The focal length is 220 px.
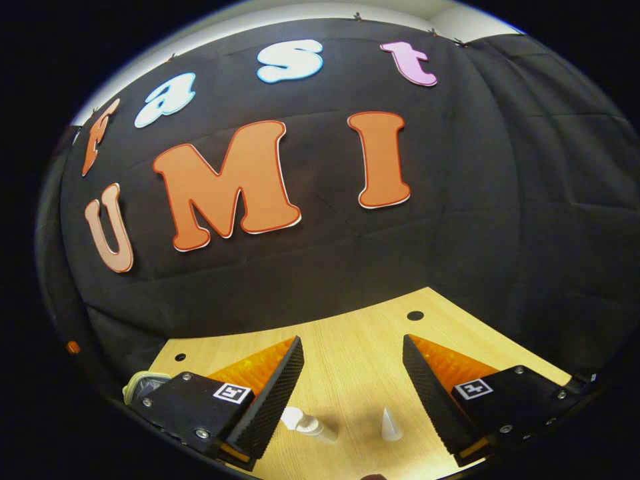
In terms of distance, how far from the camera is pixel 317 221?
21.50 inches

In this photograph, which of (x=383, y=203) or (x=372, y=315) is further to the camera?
(x=372, y=315)

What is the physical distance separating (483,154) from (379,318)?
2.383ft

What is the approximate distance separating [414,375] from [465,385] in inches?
2.07

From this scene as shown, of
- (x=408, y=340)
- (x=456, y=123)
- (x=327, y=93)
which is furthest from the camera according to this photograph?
(x=456, y=123)

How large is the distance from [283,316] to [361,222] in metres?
0.410

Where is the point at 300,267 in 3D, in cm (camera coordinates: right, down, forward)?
(-5.5, 8.6, 58.4)

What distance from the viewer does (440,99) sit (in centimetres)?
48.0

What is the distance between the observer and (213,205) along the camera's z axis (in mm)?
472

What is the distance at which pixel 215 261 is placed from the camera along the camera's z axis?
528 millimetres

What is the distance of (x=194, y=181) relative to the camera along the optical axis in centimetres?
44.2

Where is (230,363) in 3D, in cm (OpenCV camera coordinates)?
(-29.3, 42.1, 51.2)

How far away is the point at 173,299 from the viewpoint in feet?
1.730

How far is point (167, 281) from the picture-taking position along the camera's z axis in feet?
1.646

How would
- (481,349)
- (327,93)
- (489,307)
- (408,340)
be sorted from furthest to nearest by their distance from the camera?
(489,307)
(327,93)
(481,349)
(408,340)

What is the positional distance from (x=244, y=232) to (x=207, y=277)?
0.628ft

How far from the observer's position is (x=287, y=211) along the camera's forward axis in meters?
0.520

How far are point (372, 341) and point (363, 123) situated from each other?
0.677 m

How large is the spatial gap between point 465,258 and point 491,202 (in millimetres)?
257

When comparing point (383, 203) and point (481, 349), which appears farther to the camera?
point (383, 203)

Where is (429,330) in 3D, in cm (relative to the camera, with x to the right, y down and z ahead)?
(29.8, 28.8, 48.9)

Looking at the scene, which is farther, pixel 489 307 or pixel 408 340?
pixel 489 307

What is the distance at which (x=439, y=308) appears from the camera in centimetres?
57.2
